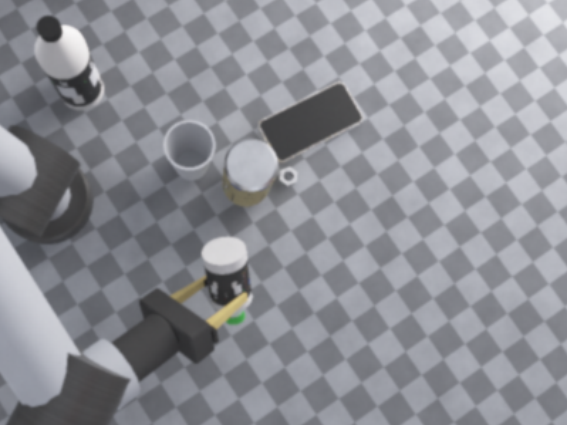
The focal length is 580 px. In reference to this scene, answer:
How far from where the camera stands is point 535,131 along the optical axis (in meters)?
0.98

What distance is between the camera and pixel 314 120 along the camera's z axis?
932 millimetres

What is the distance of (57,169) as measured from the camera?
726 millimetres

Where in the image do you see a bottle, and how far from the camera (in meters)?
(67, 64), 0.760 meters

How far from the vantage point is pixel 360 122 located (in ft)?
3.10

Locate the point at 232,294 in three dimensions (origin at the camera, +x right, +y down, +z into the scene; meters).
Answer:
(-0.067, 0.107, 0.743)

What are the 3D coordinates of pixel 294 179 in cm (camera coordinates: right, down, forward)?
(1.5, -4.8, 90.3)

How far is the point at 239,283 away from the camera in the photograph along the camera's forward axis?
0.74 meters

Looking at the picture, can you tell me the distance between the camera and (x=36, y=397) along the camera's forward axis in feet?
1.88

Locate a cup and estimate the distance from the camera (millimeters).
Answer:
(189, 148), 895 millimeters

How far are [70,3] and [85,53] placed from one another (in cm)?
20.7

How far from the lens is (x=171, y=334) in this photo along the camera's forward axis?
2.230ft

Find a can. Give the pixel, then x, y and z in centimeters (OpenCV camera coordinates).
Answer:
[249, 172], at (-4.9, -5.3, 79.6)

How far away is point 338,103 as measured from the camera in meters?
0.94
